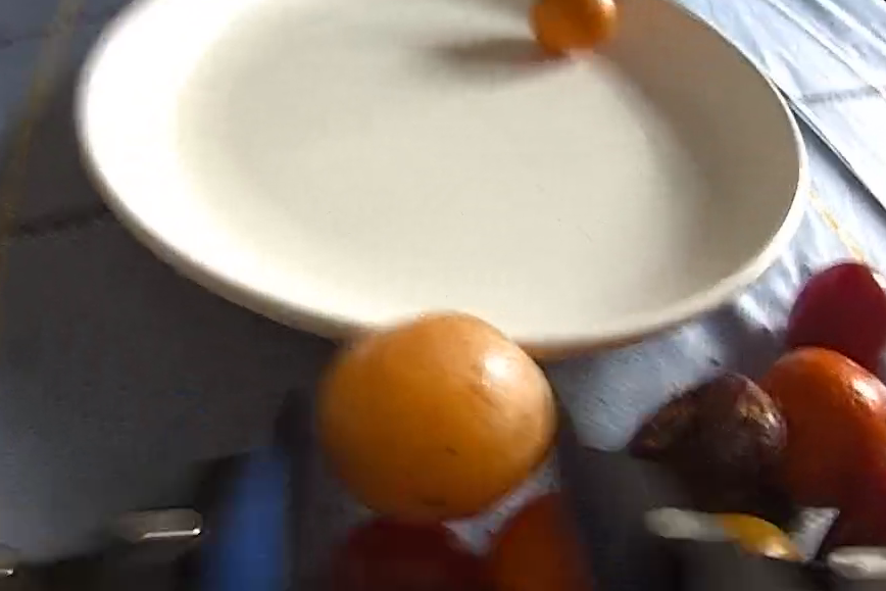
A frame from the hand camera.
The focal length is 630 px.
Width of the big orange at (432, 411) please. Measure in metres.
0.039 metres.

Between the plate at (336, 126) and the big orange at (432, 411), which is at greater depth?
The plate.

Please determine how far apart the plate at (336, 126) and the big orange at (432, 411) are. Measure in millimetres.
150 millimetres.

